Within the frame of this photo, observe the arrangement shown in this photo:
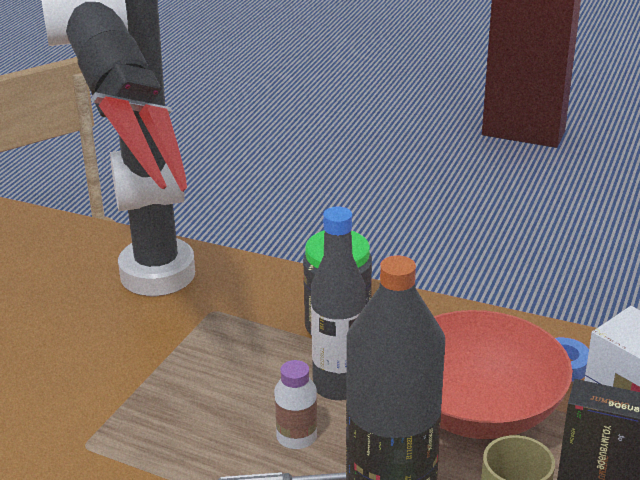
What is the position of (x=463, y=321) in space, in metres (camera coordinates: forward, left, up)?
(1.301, -0.168, -0.095)

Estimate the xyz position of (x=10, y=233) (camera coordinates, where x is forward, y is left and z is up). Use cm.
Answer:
(157.7, 44.0, 0.9)

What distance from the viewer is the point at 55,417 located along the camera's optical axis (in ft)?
4.098

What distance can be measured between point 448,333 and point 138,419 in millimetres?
370

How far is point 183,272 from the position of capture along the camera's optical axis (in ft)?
4.729

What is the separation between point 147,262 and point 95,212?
1.121m

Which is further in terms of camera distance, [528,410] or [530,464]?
[528,410]

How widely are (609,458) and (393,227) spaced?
2364 millimetres

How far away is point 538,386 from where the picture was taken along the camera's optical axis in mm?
1253

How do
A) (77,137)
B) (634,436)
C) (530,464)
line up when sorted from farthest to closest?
(77,137), (530,464), (634,436)

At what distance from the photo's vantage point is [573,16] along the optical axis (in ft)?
11.561

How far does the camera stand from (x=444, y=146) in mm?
3787

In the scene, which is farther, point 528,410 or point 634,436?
point 528,410

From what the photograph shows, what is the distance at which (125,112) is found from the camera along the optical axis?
1059 millimetres

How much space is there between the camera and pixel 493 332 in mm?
1300

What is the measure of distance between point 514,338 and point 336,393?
21.8 centimetres

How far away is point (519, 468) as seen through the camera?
108.1 cm
